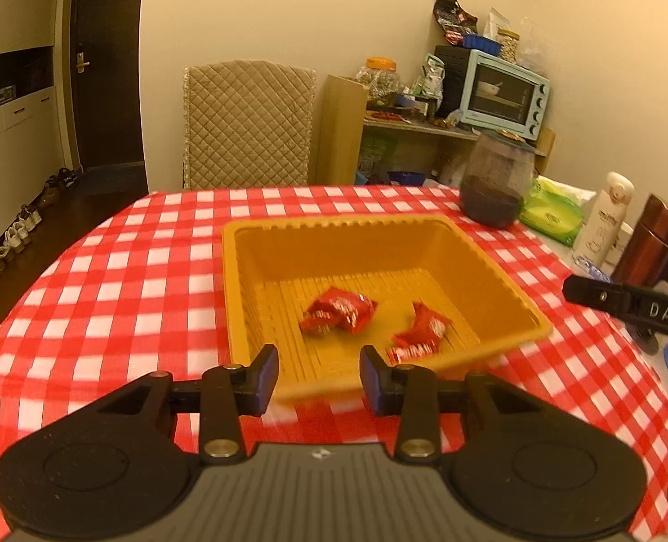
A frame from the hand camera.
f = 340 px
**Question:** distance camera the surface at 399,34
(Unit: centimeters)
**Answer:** 112.2

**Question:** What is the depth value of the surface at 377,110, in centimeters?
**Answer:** 110.8

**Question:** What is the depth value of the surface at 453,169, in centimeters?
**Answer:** 135.3

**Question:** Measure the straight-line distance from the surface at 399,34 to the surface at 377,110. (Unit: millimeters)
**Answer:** 420

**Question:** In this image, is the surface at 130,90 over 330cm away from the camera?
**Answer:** No

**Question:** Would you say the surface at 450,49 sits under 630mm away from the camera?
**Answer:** No

